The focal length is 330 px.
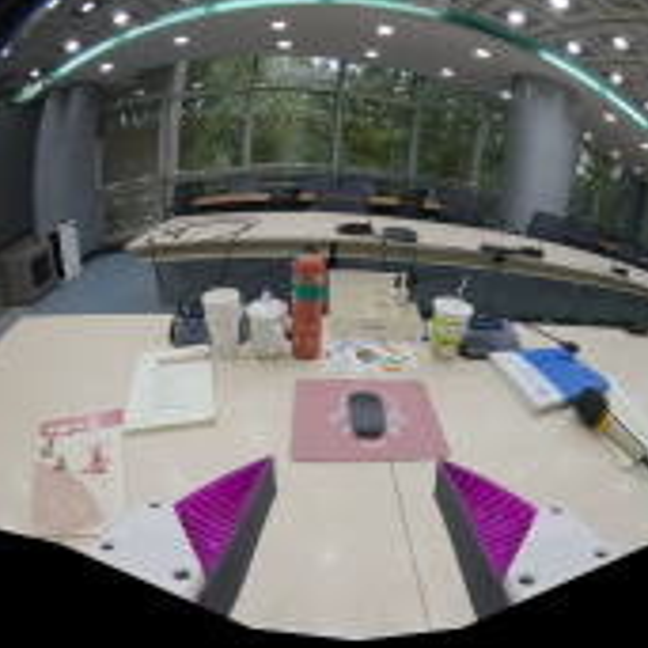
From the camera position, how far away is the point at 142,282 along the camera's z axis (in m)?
3.17

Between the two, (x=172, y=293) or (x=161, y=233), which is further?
(x=172, y=293)

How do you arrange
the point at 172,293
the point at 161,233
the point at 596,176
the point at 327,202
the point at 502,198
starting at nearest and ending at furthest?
the point at 161,233 → the point at 172,293 → the point at 327,202 → the point at 502,198 → the point at 596,176

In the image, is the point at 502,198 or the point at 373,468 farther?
the point at 502,198

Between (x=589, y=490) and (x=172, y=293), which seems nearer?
(x=589, y=490)

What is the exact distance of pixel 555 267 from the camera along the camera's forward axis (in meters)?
1.86

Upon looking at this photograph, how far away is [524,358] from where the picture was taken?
709 millimetres

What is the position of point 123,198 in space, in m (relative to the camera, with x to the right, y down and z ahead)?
(-3.347, -2.068, 4.399)

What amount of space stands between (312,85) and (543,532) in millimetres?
5623

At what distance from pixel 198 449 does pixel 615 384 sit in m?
0.99

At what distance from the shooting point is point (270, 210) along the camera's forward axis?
2.78m

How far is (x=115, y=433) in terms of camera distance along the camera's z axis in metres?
0.48

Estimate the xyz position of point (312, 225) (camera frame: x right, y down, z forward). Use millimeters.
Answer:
(-80, -628, 2054)

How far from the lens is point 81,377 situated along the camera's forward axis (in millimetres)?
610

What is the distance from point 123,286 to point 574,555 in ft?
12.54

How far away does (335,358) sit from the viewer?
2.410 ft

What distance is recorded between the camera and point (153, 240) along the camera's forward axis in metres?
1.75

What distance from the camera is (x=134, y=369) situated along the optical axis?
0.66m

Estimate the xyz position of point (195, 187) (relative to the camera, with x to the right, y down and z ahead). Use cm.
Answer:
(-192.6, -200.3, 432.1)

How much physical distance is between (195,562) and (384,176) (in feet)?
18.58

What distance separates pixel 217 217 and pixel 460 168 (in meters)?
4.59

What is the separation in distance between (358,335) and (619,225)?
9110 millimetres

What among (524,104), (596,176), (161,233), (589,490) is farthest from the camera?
(596,176)
